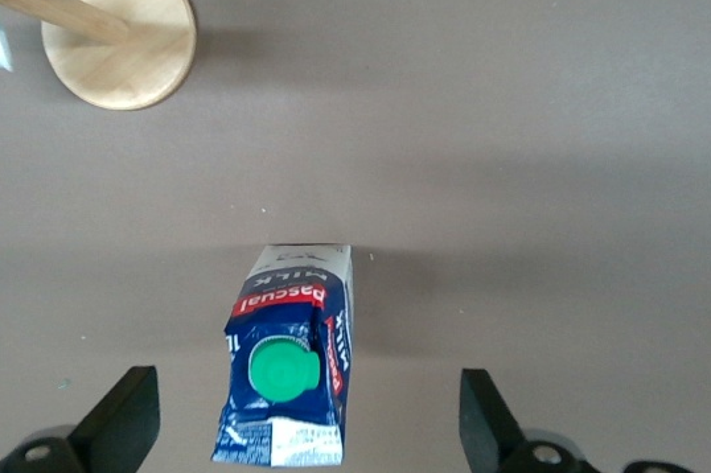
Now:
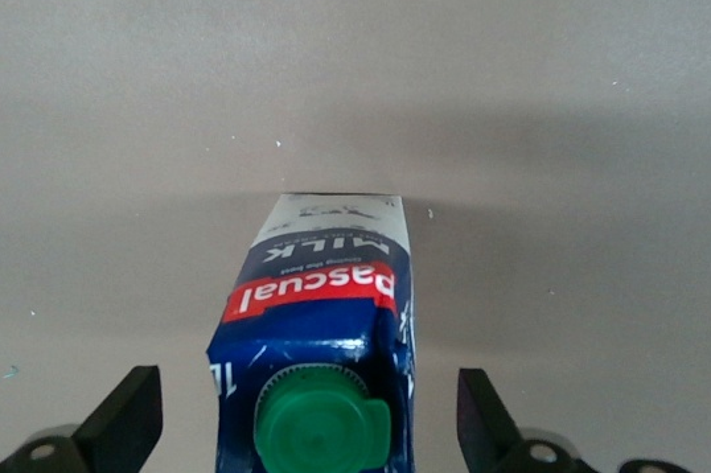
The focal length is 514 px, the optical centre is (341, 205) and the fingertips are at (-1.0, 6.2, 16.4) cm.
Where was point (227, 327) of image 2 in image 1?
[235, 318]
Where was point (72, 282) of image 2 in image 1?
[113, 313]
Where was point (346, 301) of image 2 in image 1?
[297, 304]
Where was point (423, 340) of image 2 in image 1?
[365, 347]
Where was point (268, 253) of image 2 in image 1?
[256, 281]
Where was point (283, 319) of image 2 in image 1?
[264, 313]
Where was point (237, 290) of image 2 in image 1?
[238, 301]
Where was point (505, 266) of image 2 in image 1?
[425, 293]
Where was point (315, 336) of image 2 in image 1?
[280, 321]
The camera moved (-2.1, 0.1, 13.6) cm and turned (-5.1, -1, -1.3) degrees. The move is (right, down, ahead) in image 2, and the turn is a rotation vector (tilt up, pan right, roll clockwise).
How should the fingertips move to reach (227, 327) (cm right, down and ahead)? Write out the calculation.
Same point in image 1: (235, 318)
Lens distortion: small
Without the rotation = (235, 318) rotated by (5.1, 1, 1.3) degrees = (244, 268)
Disparity in y = 268 - 327 = -59 px
Pixels from centre = 268 - 205 = 63 px
Depth = (focal length * move down - pixels from centre * move ahead) / disparity = (514 * 0.1 - 63 * 13.6) / (-59) = (51.4 - 856.8) / (-59) = -805.4 / (-59) = 13.7 cm
Right of the camera = (x - centre x) * depth / focal length = (227 - 341) * 13.7 / 514 = -3.0 cm
Down from the camera = (y - centre y) * depth / focal length = (327 - 205) * 13.7 / 514 = 3.3 cm
From the fingertips = (right, down, depth) - fingertips = (-3.0, 3.3, 13.7) - (-1.0, 6.2, 16.4) = (-2.0, -2.9, -2.7) cm
Between the fingers? no
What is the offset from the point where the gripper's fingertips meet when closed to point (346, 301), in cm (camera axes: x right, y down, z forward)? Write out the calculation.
Same point in image 1: (297, 304)
Lens distortion: small
Without the rotation = (297, 304) rotated by (5.1, 1, 1.3) degrees = (305, 256)
Disparity in y = 256 - 301 = -45 px
Pixels from centre = 256 - 205 = 51 px
Depth = (focal length * move down - pixels from centre * move ahead) / disparity = (514 * 0.1 - 51 * 13.6) / (-45) = (51.4 - 693.6) / (-45) = -642.2 / (-45) = 14.3 cm
Right of the camera = (x - centre x) * depth / focal length = (346 - 341) * 14.3 / 514 = 0.1 cm
Down from the camera = (y - centre y) * depth / focal length = (301 - 205) * 14.3 / 514 = 2.7 cm
From the fingertips = (right, down, depth) - fingertips = (0.1, 2.7, 14.3) - (-1.0, 6.2, 16.4) = (1.1, -3.5, -2.1) cm
Between the fingers? no
